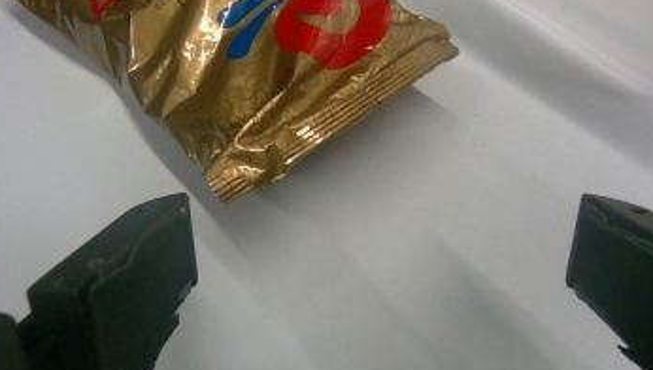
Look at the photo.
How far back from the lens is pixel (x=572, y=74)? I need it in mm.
168 millimeters
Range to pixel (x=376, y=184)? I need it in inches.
5.8 inches
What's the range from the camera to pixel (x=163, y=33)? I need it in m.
0.139 meters
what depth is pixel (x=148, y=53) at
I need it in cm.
13.8 centimeters
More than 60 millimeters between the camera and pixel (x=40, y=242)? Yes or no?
yes
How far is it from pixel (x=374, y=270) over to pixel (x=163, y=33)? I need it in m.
0.105 meters
